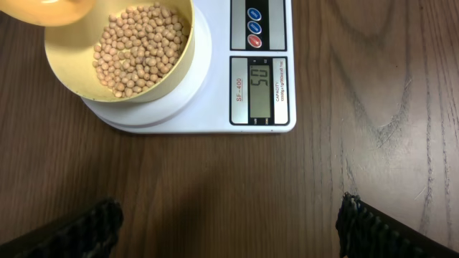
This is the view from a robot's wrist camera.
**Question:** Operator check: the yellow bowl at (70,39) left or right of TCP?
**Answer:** The answer is left.

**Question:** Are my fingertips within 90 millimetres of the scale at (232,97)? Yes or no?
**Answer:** No

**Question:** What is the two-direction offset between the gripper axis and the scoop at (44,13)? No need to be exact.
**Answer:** The gripper should go 12 centimetres left and 7 centimetres up.

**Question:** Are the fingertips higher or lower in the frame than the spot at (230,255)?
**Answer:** The fingertips are higher in the frame.

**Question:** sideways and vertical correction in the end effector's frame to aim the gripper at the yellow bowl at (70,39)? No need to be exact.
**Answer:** Move 13 centimetres left and 5 centimetres up.

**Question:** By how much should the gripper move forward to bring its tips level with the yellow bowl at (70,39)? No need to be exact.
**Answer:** The yellow bowl at (70,39) is 13 centimetres ahead.

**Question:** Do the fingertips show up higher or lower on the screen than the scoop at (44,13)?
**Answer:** The fingertips are lower in the photo.

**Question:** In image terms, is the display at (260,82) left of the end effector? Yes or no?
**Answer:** No

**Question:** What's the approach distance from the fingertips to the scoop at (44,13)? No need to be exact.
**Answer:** Something like 9 centimetres.

